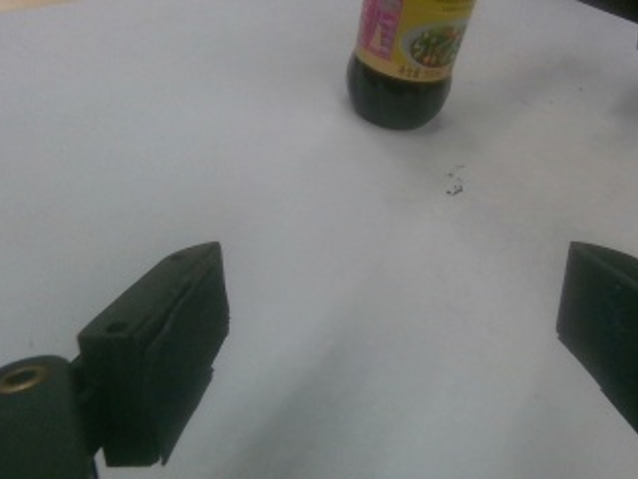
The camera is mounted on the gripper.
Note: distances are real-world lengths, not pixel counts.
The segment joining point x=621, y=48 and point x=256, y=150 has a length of 16.5 inches.
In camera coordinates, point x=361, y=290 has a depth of 7.4 inches.
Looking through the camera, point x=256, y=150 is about 9.5 inches away.
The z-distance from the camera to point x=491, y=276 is 7.9 inches.
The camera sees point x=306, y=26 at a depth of 14.1 inches.
